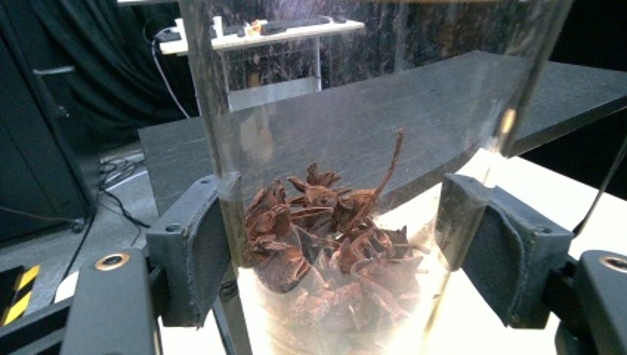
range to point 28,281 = 119.3 centimeters
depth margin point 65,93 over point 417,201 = 133.4 centimeters
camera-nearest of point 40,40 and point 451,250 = Point 451,250
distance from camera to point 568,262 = 6.9 centimeters
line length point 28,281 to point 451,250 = 161.3 centimeters
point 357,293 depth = 7.1 centimeters
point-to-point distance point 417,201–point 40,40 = 185.3 centimeters
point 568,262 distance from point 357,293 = 4.6 centimeters
